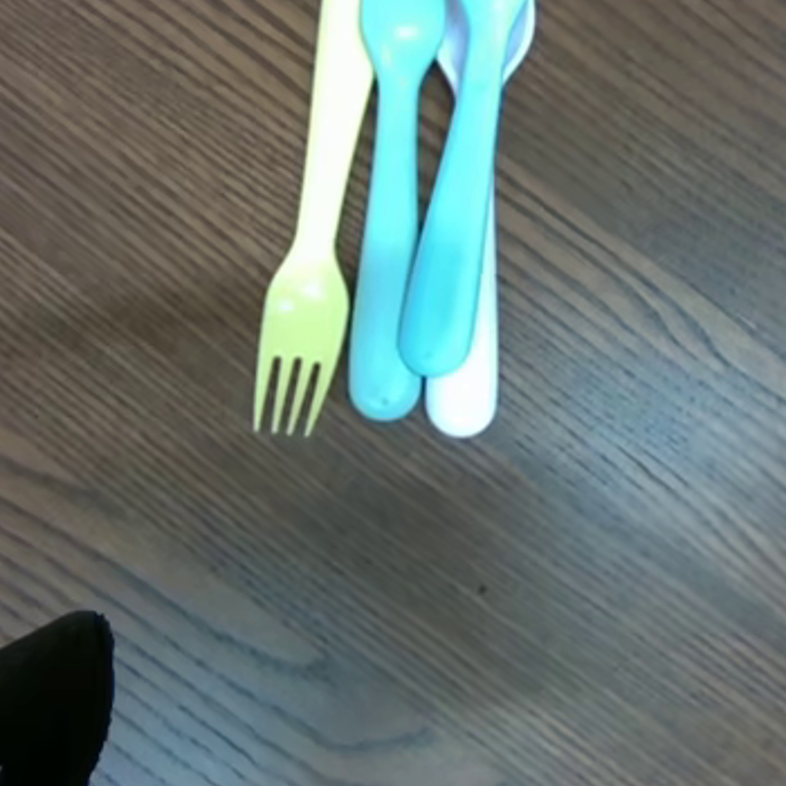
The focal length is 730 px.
Query: Suppose the pale utensil seen at <304, 308> and the spoon seen at <459, 391> trade spots. Would the pale utensil seen at <304, 308> then be the one farther right in the image?
Result: yes
Query: If I widen the canvas only on the side where the pale utensil seen at <304, 308> lies relative to the gripper, do I extend the right or left edge?
Result: left
